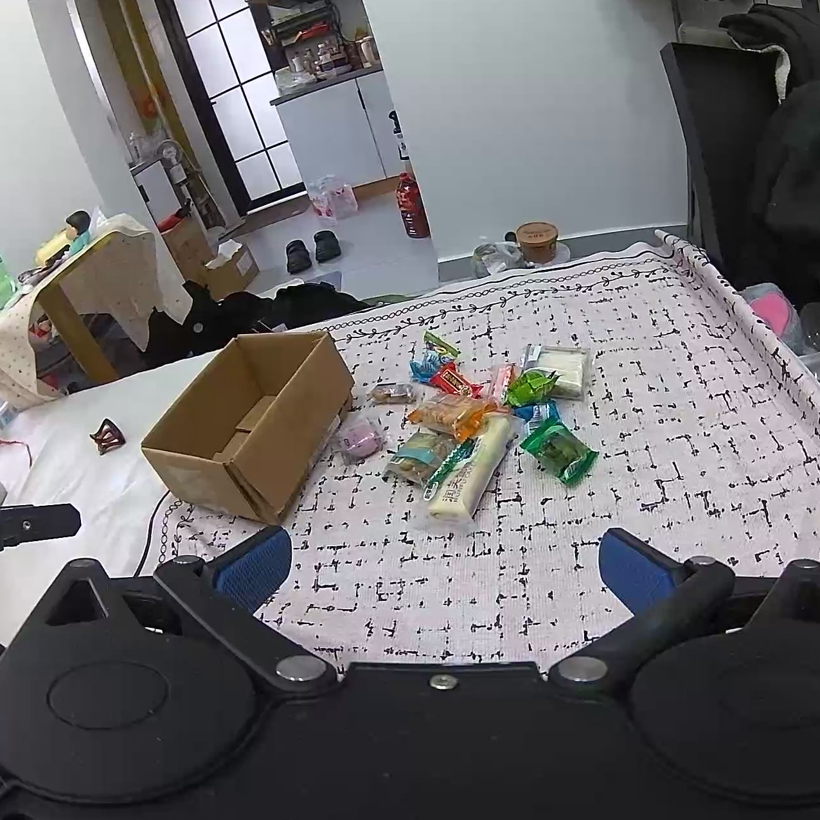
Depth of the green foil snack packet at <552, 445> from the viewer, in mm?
405
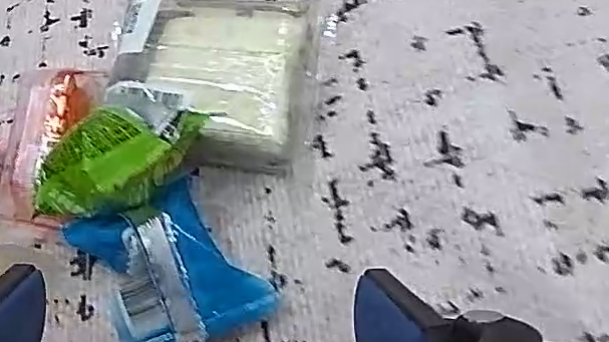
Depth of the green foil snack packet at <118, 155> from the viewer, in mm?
207
